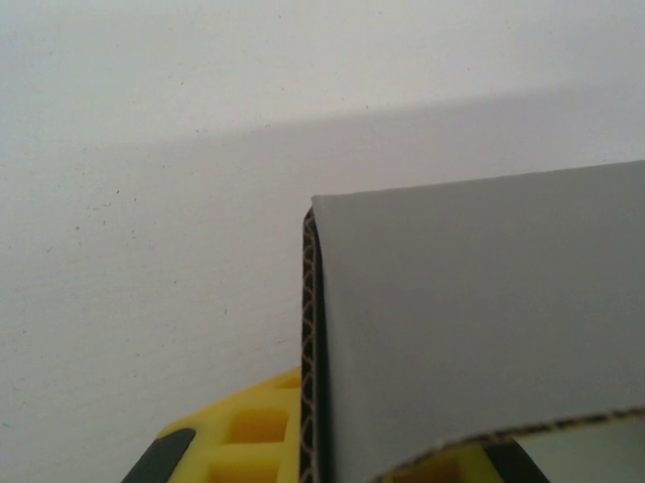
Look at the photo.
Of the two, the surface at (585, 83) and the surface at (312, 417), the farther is the surface at (585, 83).
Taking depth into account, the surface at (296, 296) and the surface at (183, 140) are 0.077 m apart.
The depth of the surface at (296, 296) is 0.144 m.
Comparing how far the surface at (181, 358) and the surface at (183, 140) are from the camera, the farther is the surface at (183, 140).
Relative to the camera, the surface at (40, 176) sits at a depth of 0.143 m.
